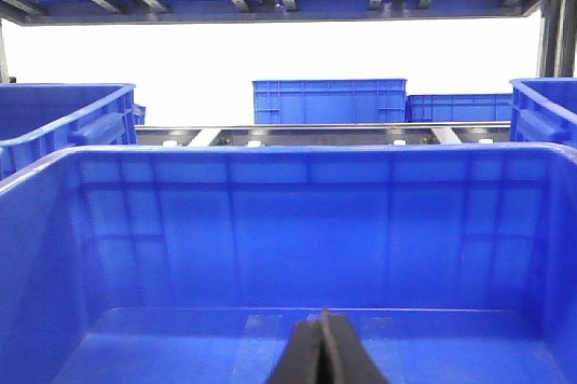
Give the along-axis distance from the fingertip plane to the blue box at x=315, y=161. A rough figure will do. 0.34 m
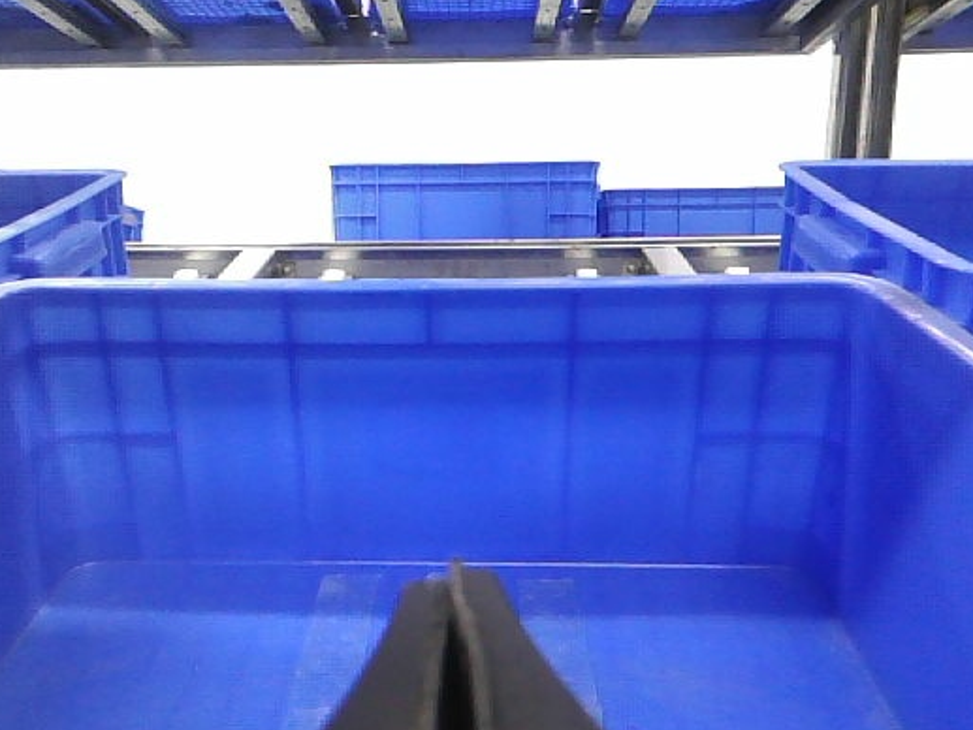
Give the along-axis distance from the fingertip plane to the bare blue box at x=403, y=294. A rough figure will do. 0.34 m
